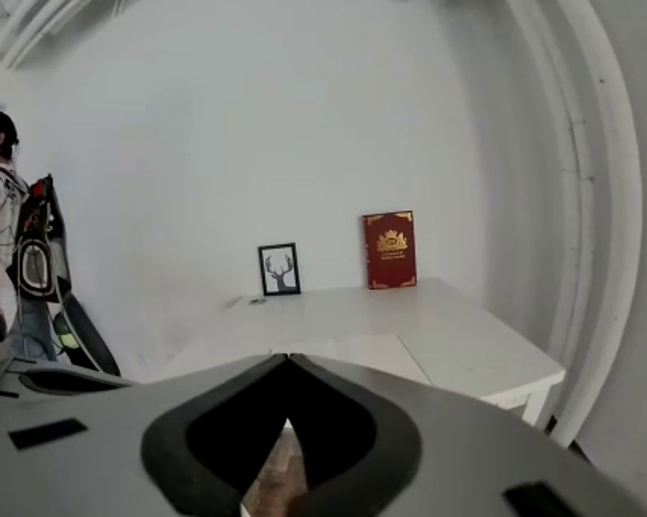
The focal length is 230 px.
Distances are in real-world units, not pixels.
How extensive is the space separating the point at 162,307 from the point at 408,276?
1.114 metres

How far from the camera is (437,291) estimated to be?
0.739 metres

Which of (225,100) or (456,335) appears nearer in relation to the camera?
(456,335)

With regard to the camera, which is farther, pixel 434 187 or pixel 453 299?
pixel 434 187

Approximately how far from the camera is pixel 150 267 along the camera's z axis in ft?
3.040

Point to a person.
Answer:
(5,243)

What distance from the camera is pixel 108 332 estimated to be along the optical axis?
1.026 metres

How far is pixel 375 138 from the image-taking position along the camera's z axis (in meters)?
0.789

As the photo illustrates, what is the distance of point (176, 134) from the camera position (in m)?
0.806

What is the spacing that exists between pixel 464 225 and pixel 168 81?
144.6 centimetres

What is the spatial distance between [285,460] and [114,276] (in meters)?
1.290

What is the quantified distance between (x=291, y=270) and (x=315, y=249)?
0.126 meters

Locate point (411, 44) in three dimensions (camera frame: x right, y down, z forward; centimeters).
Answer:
(38.8, -85.4, 70.3)

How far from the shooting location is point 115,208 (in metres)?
0.885

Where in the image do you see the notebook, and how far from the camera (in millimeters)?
(390, 352), 451 millimeters

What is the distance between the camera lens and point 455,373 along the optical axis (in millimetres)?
358

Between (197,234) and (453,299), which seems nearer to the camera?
(453,299)

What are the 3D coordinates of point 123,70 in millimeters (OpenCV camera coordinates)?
(-1071, -1044, 741)

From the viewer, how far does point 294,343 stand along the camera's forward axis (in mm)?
525
